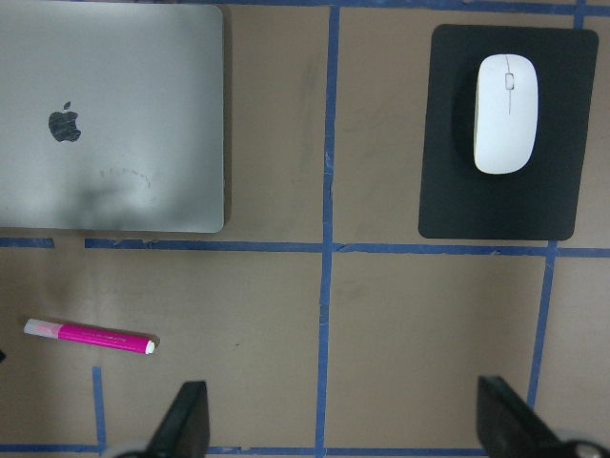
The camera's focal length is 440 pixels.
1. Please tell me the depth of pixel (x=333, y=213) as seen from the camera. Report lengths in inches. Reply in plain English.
It's roughly 17.6 in from the lens.
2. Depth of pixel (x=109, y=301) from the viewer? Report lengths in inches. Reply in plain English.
Pixel (x=109, y=301) sits about 18.0 in away.
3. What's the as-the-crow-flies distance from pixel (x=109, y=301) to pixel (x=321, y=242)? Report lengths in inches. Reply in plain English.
That's roughly 9.0 in.
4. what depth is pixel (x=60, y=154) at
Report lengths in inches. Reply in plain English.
It's 16.7 in away.
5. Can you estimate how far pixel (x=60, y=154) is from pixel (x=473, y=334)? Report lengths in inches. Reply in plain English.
approx 18.1 in
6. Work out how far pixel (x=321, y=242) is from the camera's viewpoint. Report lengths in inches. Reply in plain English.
Close to 17.9 in.
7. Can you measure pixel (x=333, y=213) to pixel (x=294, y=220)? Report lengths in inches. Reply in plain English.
Close to 1.6 in.
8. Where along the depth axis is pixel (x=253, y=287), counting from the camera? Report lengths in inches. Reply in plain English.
Maybe 18.1 in.
